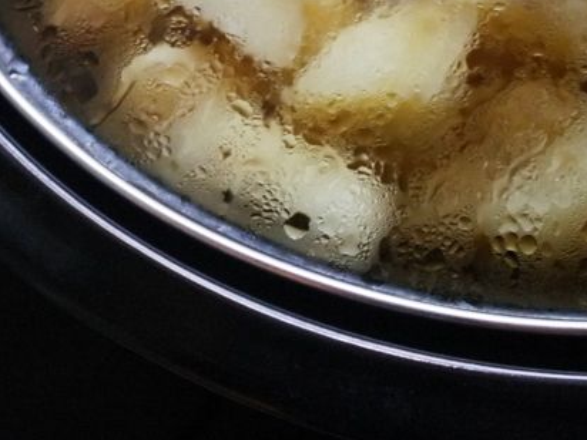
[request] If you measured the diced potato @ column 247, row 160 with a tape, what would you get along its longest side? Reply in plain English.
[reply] I'd guess 4.8 centimeters.
